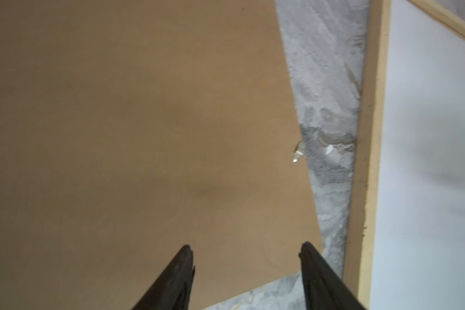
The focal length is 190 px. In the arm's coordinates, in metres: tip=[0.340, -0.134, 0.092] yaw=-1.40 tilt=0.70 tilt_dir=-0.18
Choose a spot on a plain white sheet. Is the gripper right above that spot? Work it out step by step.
Plain white sheet: at (448, 244)
Spot straight below the gripper: (218, 223)
Gap right in the image ≈ 0.303 m
Gap up in the image ≈ -0.042 m
Image right, in the arm's axes = (cos(yaw), sin(yaw)) = (cos(-1.40), sin(-1.40)) = (0.170, -0.985)
Image up, in the arm's axes = (-sin(yaw), cos(yaw)) = (0.985, 0.170)
Move = gap right × image right + gap up × image up = 0.303 × (0.170, -0.985) + (-0.042) × (0.985, 0.170) = (0.010, -0.306) m
Goal = tip + move = (0.340, -0.134) + (0.010, -0.306) = (0.350, -0.440) m
Distance to move = √(0.010² + (-0.306)²) = 0.306 m
Lined up (within 0.02 m)? 0.306 ≥ 0.02, so no
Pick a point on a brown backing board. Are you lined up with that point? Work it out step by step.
Brown backing board: at (141, 134)
Spot straight below the gripper: (218, 223)
Gap right in the image ≈ -0.069 m
Gap up in the image ≈ 0.073 m
Image right, in the arm's axes = (cos(yaw), sin(yaw)) = (cos(-1.40), sin(-1.40)) = (0.170, -0.985)
Image up, in the arm's axes = (-sin(yaw), cos(yaw)) = (0.985, 0.170)
Move = gap right × image right + gap up × image up = -0.069 × (0.170, -0.985) + 0.073 × (0.985, 0.170) = (0.060, 0.080) m
Goal = tip + move = (0.340, -0.134) + (0.060, 0.080) = (0.400, -0.054) m
Distance to move = √(0.060² + 0.080²) = 0.100 m
Lined up (within 0.02 m)? 0.100 ≥ 0.02, so no
